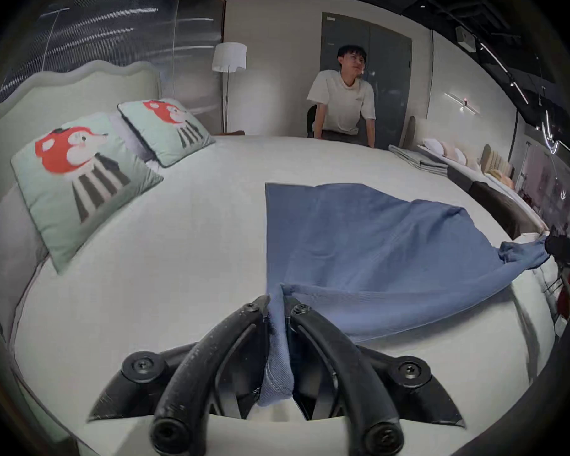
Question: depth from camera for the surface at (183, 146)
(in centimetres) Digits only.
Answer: 63.2

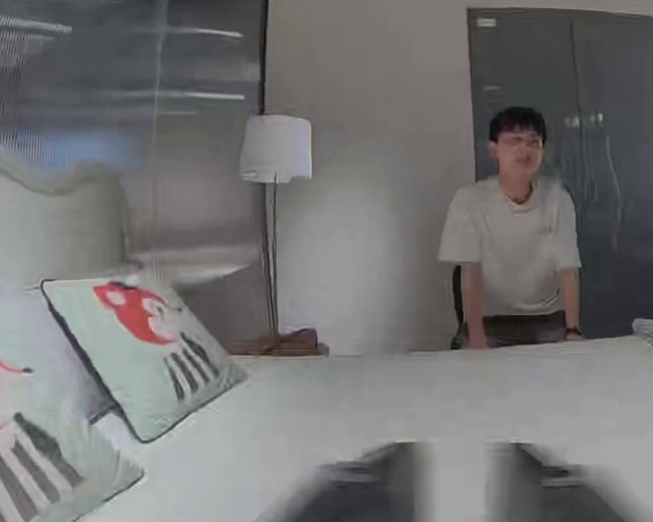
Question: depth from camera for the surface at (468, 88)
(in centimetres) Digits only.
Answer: 262.9

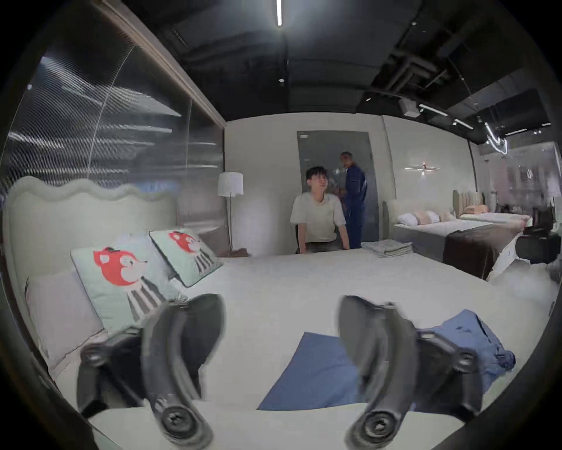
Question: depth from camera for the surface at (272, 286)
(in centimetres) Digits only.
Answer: 77.1

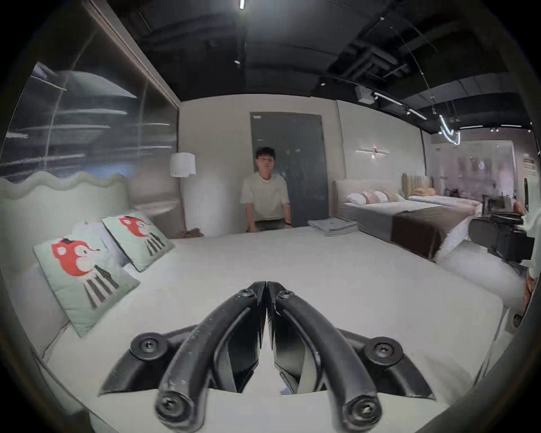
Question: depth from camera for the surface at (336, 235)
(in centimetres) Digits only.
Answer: 106.9

